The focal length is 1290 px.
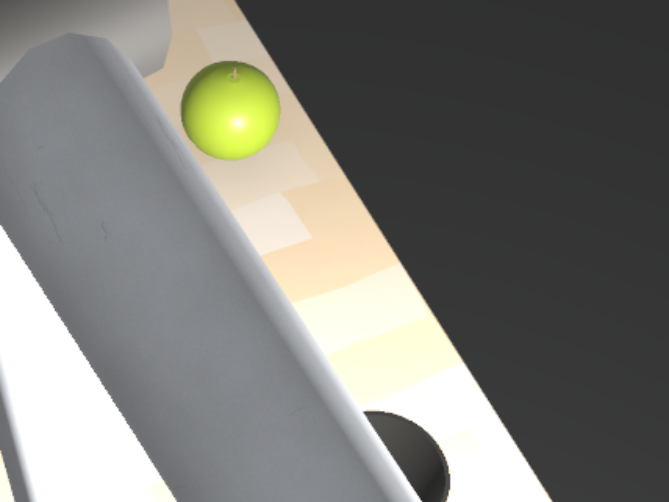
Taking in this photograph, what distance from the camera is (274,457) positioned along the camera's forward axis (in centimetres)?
33.9

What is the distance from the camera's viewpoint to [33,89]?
13.62 inches

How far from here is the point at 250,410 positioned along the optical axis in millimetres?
340

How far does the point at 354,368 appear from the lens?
0.937 m

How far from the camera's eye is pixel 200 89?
0.992 metres

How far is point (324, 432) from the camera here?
345 millimetres

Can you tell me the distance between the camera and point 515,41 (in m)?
2.511
